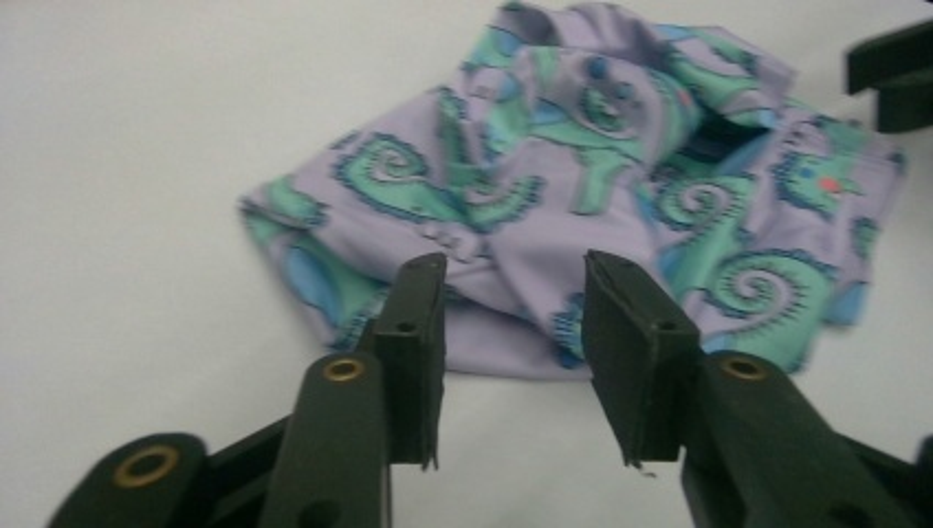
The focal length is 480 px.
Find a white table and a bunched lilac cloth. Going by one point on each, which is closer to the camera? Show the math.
White table: pixel (133, 141), depth ≈ 22.1 cm
Bunched lilac cloth: pixel (573, 188), depth ≈ 18.4 cm
Comparison: 18.4 < 22.1
Closer to the camera: bunched lilac cloth
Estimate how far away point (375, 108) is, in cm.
24.2
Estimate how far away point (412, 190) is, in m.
0.201
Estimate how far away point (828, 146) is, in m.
0.228
